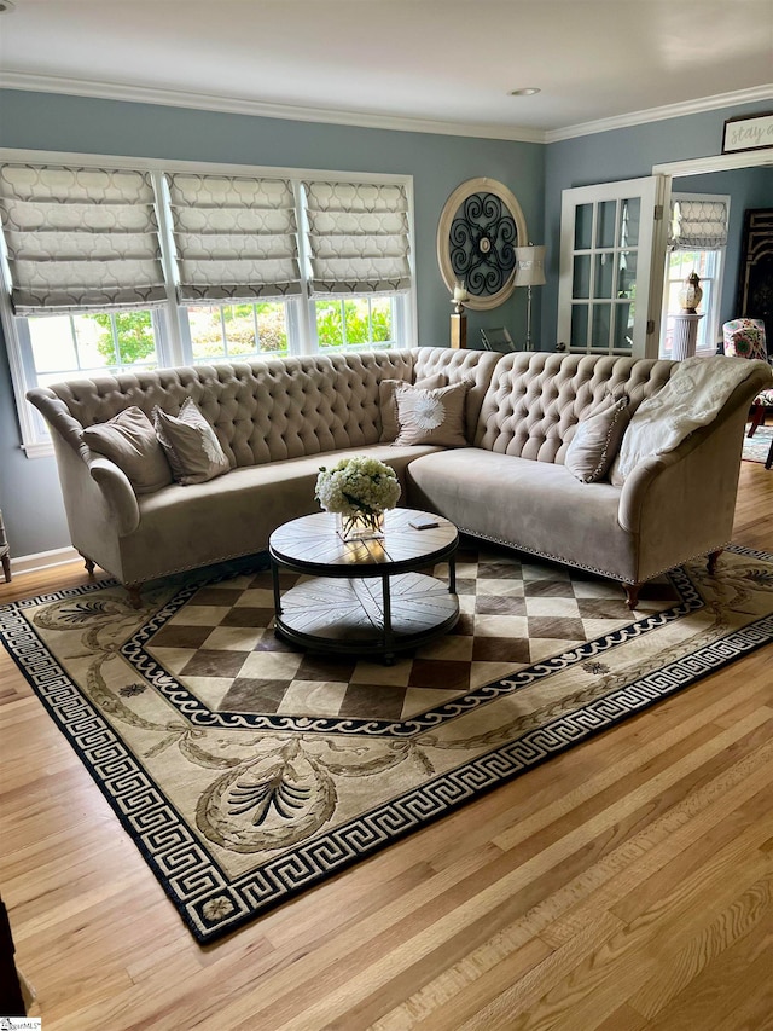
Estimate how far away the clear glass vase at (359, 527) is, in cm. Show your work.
Edge pixels: (335, 527), (383, 527)
Actual size ≈ 19.5 cm
Size in the image = 383 − 335 = 48 px
Focal length ≈ 760 px
Distance = focal length × actual size ÷ size in the image = 760 × 19.5 ÷ 48 = 308.8 cm
